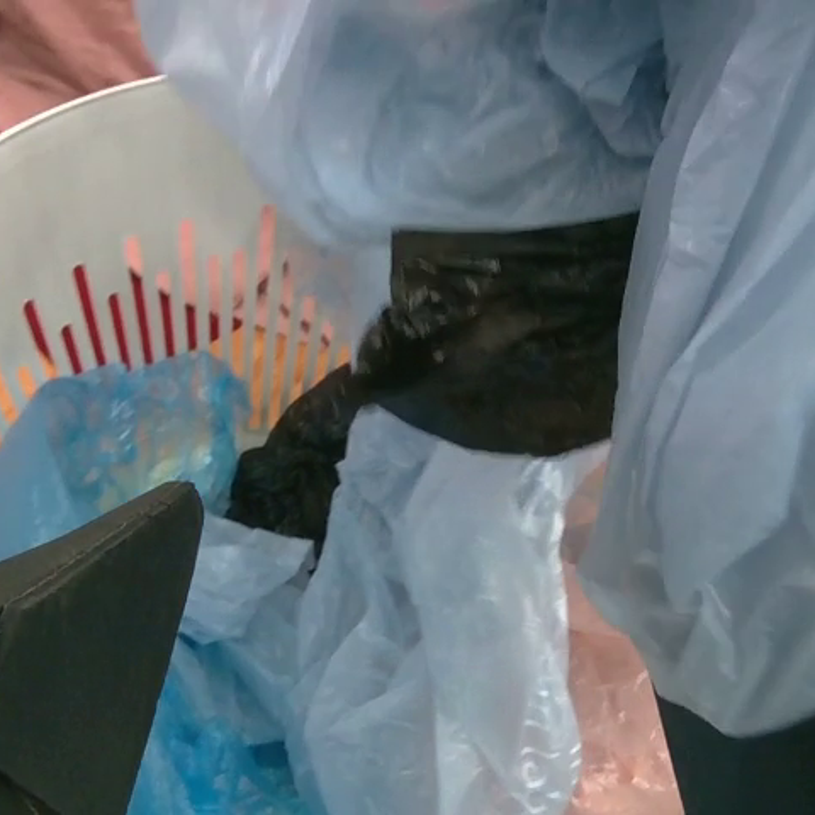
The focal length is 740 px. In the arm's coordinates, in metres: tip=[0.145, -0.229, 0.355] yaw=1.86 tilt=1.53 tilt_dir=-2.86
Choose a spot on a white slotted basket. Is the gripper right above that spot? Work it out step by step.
White slotted basket: at (51, 264)
Going straight down, the gripper lands at: (330, 683)
Error right in the picture ≈ -0.126 m
Error up in the picture ≈ 0.139 m
Picture right, in the arm's axes = (cos(yaw), sin(yaw)) = (cos(1.86), sin(1.86)) = (-0.285, 0.958)
Picture up, in the arm's axes = (-sin(yaw), cos(yaw)) = (-0.958, -0.285)
Move = error right × picture right + error up × picture up = -0.126 × (-0.285, 0.958) + 0.139 × (-0.958, -0.285) = (-0.097, -0.160) m
New position = tip + move = (0.145, -0.229) + (-0.097, -0.160) = (0.048, -0.389) m
Distance to move = √((-0.097)² + (-0.160)²) = 0.187 m
Lined up (within 0.02 m)? 0.187 ≥ 0.02, so no
